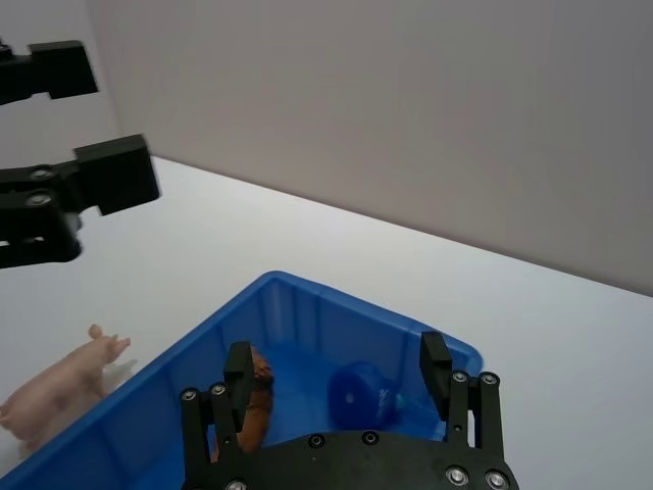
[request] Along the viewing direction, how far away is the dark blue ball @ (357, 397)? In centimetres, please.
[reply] That's 27.1 cm.
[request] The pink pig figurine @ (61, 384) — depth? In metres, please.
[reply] The camera is 0.274 m from the pink pig figurine @ (61, 384).
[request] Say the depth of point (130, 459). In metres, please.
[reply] Roughly 0.247 m from the viewpoint.
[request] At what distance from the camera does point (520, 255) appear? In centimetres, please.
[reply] Depth: 47.8 cm.
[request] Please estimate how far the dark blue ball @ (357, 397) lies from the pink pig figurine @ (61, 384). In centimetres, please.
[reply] 20.4 cm or so.
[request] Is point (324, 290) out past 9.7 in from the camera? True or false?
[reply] true
